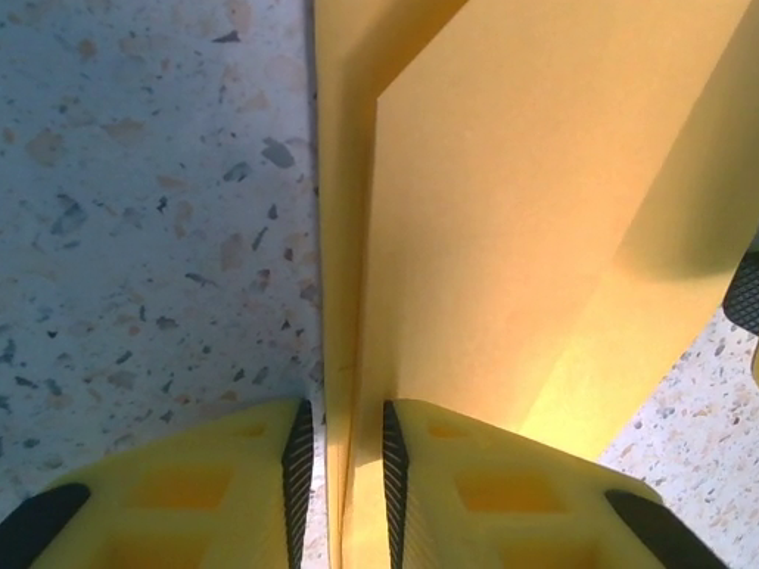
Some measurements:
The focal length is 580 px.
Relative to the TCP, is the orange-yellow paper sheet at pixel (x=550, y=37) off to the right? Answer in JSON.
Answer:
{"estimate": true}
